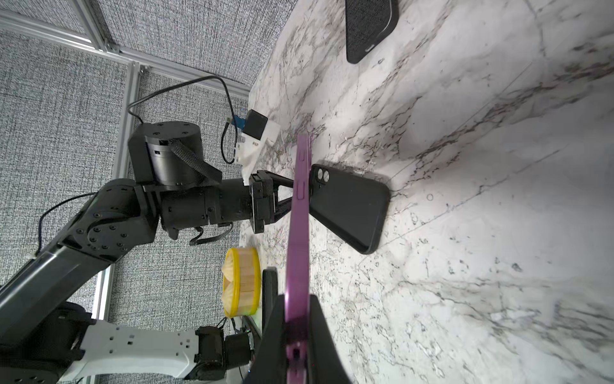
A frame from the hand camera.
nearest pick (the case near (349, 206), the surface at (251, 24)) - The case near (349, 206).
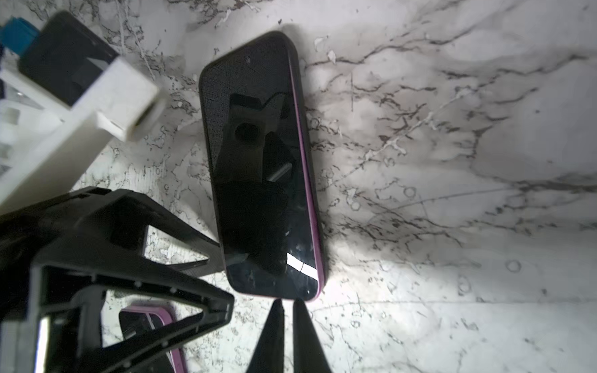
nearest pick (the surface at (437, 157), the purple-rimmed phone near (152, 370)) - The surface at (437, 157).
